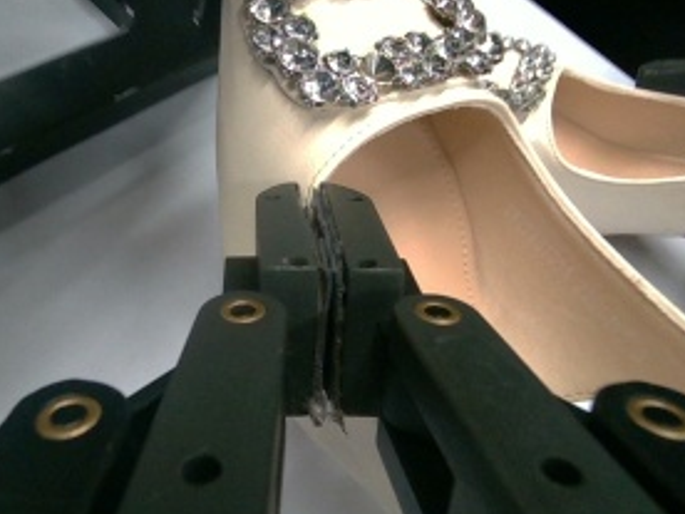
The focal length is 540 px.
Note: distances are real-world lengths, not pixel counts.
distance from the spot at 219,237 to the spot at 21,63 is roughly 105 mm
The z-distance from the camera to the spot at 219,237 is 188 mm.
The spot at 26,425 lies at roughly 54 mm from the camera.
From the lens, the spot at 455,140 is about 171 mm away.
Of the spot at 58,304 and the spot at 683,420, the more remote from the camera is the spot at 58,304.
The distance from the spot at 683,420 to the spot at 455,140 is 120 mm.
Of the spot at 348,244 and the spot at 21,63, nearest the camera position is the spot at 348,244.
